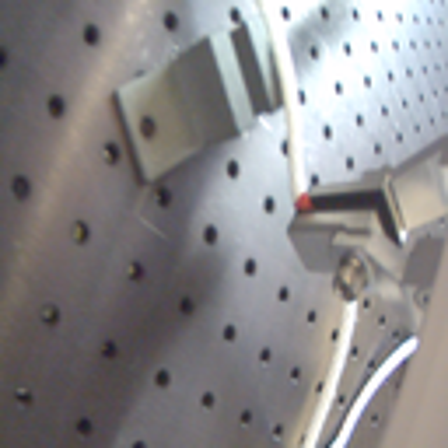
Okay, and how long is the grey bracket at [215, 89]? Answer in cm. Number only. 5.8
